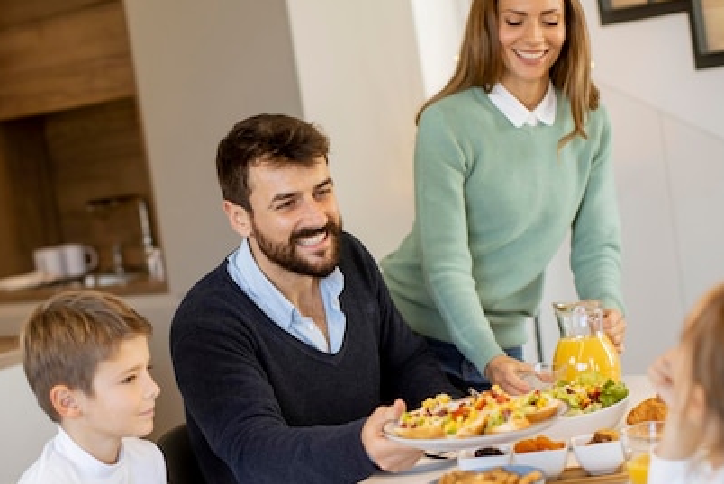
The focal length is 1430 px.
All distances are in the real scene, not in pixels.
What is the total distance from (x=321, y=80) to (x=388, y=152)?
0.35 metres

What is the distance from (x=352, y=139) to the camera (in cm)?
396

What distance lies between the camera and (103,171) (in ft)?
17.3

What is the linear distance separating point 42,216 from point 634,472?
3797 mm

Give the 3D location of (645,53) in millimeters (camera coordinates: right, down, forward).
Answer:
(819, -546, 4207)

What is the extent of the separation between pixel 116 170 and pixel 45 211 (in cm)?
36

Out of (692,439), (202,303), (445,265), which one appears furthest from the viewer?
(445,265)

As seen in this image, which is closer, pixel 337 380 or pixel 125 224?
pixel 337 380

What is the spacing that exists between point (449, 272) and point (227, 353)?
2.46 ft

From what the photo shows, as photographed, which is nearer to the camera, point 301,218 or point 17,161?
point 301,218

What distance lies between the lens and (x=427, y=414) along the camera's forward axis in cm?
208

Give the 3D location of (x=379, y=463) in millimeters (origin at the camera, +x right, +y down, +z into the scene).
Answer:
(25, 317, 2040)

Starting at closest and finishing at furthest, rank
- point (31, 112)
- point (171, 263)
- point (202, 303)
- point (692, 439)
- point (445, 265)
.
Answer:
1. point (692, 439)
2. point (202, 303)
3. point (445, 265)
4. point (171, 263)
5. point (31, 112)

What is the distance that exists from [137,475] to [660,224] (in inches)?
90.7

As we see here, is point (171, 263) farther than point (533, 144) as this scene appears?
Yes

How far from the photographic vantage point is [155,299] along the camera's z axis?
4309mm

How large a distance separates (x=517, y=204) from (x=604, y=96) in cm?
135

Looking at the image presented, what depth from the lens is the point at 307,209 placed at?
240 cm

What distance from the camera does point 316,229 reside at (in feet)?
7.89

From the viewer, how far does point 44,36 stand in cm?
494

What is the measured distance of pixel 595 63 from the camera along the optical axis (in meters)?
4.29

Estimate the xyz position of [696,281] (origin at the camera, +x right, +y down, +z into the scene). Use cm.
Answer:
(97, 12, 421)

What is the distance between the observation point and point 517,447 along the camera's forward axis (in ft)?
6.85
